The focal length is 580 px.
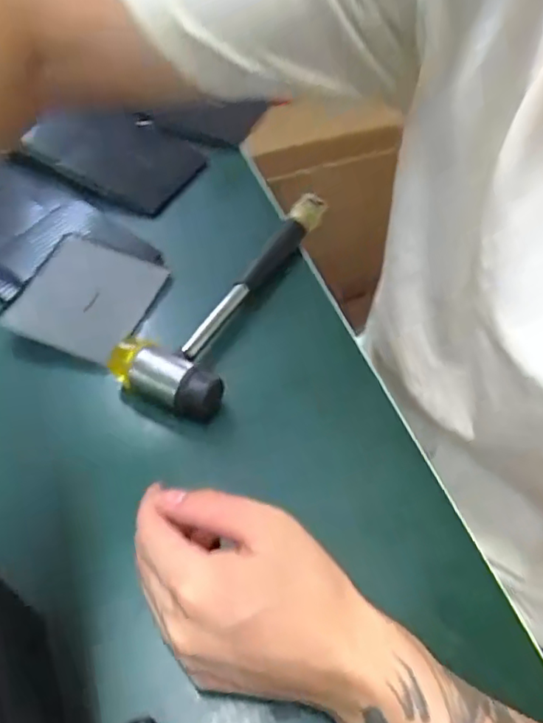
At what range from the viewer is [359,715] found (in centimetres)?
26.3

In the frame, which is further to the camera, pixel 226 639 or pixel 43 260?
pixel 43 260

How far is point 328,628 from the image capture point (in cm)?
26.0

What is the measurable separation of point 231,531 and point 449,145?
0.23 m

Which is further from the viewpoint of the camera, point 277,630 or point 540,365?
point 540,365

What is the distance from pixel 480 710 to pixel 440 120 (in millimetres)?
281

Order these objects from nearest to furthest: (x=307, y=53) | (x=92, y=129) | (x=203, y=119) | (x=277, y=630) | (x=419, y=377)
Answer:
(x=277, y=630), (x=307, y=53), (x=419, y=377), (x=92, y=129), (x=203, y=119)

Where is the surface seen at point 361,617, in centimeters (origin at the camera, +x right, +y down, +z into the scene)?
(4.1, 11.7, 26.5)

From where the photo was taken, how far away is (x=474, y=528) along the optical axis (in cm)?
50.0

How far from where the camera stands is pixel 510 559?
472mm

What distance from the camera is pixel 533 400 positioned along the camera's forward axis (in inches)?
12.23

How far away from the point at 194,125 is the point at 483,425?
0.39 meters

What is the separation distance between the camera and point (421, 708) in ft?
0.81

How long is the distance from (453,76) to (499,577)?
1.279ft

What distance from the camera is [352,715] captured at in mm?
266

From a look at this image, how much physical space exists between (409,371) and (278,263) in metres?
0.15

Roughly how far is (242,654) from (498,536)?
0.29 m

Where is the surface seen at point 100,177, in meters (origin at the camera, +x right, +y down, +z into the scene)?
(-0.164, -0.177, 0.558)

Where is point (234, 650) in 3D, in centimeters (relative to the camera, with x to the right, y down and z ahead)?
(-1.7, 13.1, 26.4)

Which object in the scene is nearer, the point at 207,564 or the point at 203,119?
the point at 207,564

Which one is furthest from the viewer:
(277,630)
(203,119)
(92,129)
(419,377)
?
(203,119)

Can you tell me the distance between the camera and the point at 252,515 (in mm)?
295

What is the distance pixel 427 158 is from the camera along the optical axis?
1.055 feet
